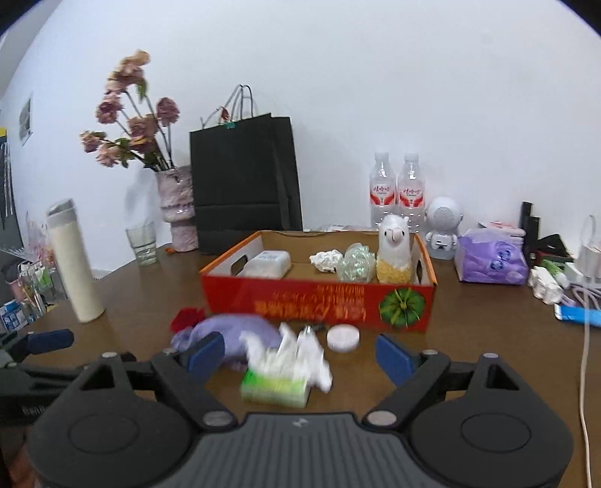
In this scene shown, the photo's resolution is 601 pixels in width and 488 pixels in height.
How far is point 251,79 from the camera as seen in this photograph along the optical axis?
0.587 metres

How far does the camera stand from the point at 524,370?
0.754ft

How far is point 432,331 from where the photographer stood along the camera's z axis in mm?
329

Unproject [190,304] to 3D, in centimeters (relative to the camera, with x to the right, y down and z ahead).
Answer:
(-18.9, 6.0, 44.9)

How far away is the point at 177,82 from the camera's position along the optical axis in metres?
0.645

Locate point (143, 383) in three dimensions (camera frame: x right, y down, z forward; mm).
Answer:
(-53, 38, 77)

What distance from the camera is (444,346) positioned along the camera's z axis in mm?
298

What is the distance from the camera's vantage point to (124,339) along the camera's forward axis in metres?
0.357

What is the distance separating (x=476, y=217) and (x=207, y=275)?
585mm

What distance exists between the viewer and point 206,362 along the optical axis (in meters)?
0.108

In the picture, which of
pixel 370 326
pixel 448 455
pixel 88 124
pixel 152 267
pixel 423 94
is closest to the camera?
pixel 448 455

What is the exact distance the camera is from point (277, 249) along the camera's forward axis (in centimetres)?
58.2

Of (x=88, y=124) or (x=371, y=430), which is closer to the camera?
(x=371, y=430)

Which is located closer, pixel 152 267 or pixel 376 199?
pixel 376 199

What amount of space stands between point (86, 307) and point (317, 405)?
0.440 meters

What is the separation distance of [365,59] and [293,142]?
27.2 cm

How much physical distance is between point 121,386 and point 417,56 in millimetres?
710
